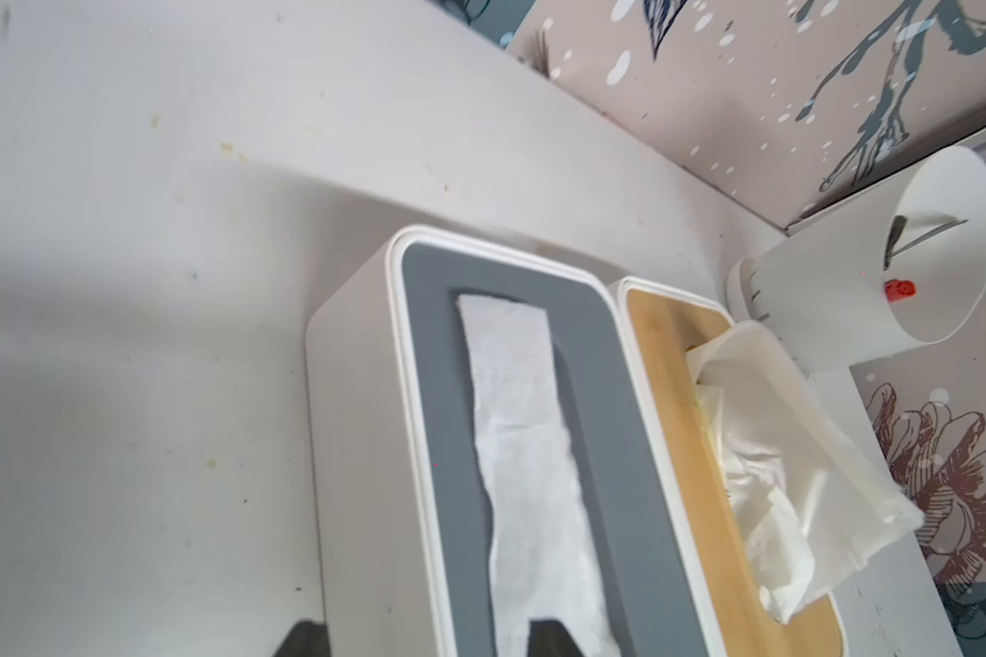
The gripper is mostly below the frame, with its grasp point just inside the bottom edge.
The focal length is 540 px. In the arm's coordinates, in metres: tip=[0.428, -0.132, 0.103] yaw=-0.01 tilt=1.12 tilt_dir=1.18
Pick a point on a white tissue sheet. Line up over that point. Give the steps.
White tissue sheet: pixel (819, 510)
Where the gripper would land: (248, 652)
Offset right in the image ≈ 0.181 m
Offset up in the image ≈ 0.045 m
Image right, in the arm's axes = (cos(yaw), sin(yaw)) = (cos(-0.01), sin(-0.01)) = (1.000, -0.010)
Image up, in the arm's axes = (-sin(yaw), cos(yaw)) = (0.010, 1.000)
Move = offset right * image right + offset up * image up = 0.181 * (1.000, -0.010) + 0.045 * (0.010, 1.000) = (0.181, 0.043) m
New position = tip + move = (0.428, -0.132) + (0.181, 0.043) = (0.609, -0.089) m
Distance to move = sqrt(0.181^2 + 0.043^2) = 0.186 m
Lined up before the move (within 0.02 m)? 0.186 >= 0.02, so no
